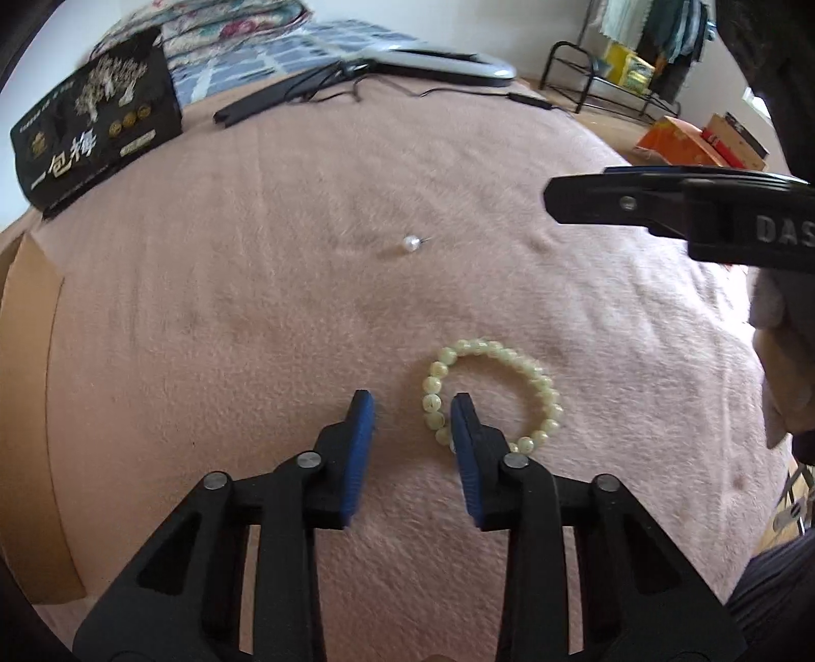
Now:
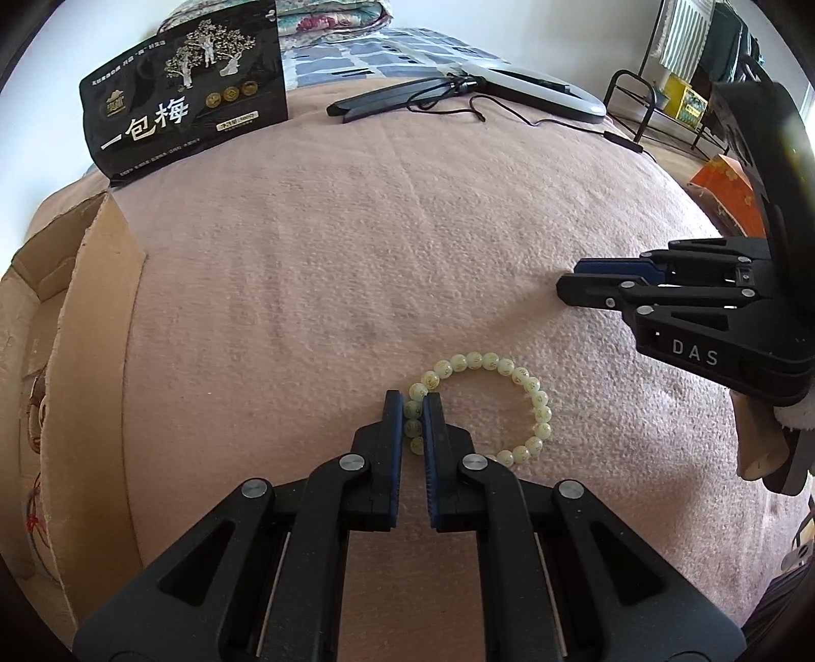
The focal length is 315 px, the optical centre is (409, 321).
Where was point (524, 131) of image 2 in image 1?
[401, 103]
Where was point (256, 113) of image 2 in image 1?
[153, 133]
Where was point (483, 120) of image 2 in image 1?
[359, 100]
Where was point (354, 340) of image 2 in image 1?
[185, 327]
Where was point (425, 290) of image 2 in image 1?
[246, 274]
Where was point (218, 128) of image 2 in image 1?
[121, 153]
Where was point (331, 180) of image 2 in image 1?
[197, 186]
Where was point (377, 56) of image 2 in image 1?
[290, 53]
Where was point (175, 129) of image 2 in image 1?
[87, 161]
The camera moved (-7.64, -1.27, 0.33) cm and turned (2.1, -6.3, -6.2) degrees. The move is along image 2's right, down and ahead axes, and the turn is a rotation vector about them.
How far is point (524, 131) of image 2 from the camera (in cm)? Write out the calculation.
Same point in image 1: (401, 103)
Lens distortion: too large to triangulate
Depth ~ 28.2 cm
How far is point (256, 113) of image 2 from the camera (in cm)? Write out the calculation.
Same point in image 1: (153, 133)
Lens distortion: too large to triangulate
Depth ~ 24.7 cm
